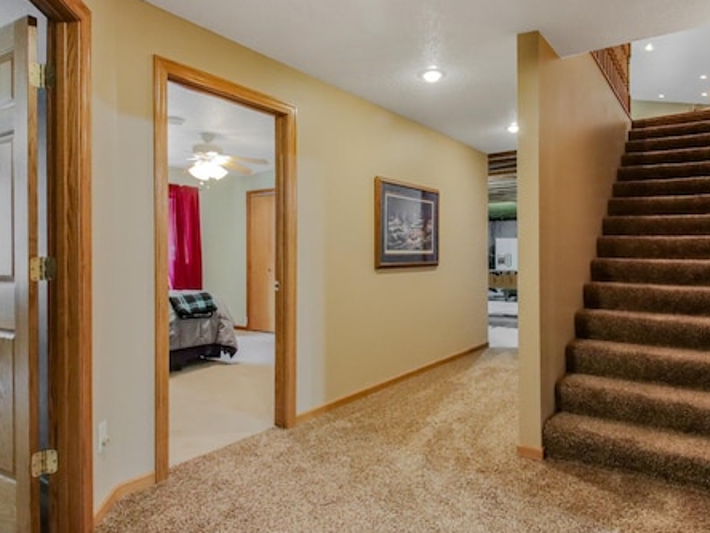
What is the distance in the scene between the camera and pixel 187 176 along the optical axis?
7249 millimetres

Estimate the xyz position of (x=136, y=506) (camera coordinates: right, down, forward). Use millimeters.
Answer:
(-965, 1068, 2214)

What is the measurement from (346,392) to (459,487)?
1.43 meters

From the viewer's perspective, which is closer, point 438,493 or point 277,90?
point 438,493

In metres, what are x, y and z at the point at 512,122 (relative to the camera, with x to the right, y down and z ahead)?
(1.42, -1.29, 4.17)

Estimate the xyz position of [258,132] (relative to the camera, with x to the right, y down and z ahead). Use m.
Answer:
(-0.98, -1.38, 4.95)

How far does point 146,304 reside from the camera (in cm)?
239

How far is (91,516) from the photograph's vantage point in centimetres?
201

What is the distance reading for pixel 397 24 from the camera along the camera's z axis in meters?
2.47

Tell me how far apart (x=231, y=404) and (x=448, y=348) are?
2.23 meters

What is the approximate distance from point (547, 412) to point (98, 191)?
8.38 ft

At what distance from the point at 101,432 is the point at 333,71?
244 centimetres

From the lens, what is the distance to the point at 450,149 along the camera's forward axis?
4.84 metres

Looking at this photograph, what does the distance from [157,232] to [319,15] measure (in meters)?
1.36

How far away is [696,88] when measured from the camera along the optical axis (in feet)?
26.6

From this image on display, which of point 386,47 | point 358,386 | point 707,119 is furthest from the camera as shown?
point 707,119

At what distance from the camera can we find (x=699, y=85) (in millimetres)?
7973

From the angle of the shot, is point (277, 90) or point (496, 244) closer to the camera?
point (277, 90)

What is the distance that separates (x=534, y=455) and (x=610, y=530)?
69 centimetres

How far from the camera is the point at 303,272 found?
10.8ft

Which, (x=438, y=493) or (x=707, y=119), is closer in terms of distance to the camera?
(x=438, y=493)

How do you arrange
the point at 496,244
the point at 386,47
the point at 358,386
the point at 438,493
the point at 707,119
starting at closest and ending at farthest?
the point at 438,493 → the point at 386,47 → the point at 358,386 → the point at 707,119 → the point at 496,244

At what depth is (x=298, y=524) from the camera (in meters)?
2.05
